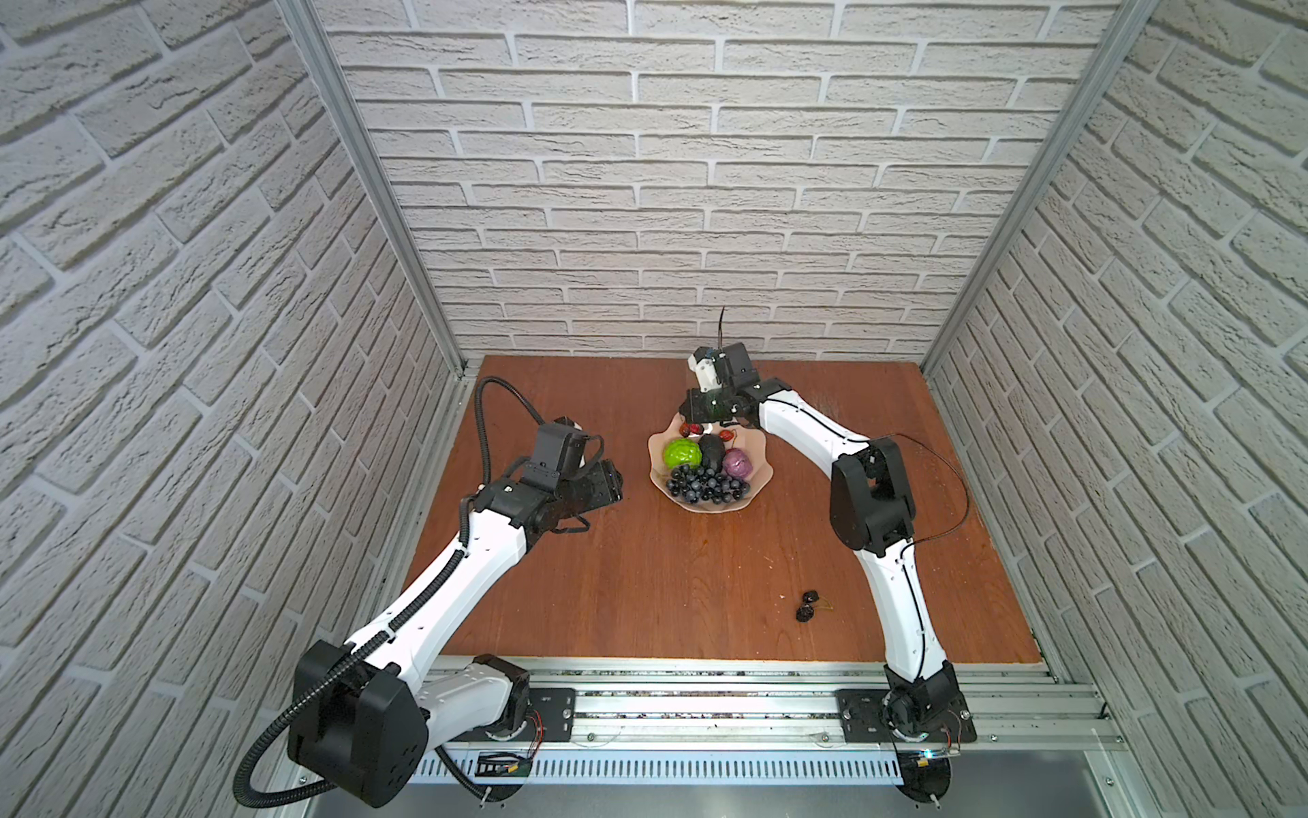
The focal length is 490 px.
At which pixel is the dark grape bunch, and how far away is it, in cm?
(695, 485), 91.9 cm
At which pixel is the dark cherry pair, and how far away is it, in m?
(808, 598), 0.857 m
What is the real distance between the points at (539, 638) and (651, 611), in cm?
19.3
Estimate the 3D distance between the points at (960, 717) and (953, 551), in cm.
29.0
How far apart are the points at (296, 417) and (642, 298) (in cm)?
69.6
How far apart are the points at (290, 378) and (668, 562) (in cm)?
66.5
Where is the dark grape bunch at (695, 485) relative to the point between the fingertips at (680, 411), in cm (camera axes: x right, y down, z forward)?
2.6, 13.8, -11.1
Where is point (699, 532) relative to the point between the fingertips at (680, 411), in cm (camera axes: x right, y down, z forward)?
3.7, 23.4, -7.6
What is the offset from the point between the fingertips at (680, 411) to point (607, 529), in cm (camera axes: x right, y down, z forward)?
-14.3, 23.0, -7.3
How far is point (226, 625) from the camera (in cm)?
61.3
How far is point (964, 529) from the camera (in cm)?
96.9
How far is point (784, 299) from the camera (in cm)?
114.7
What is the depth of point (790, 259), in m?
1.070
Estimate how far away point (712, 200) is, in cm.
96.2
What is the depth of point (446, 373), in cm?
124.4
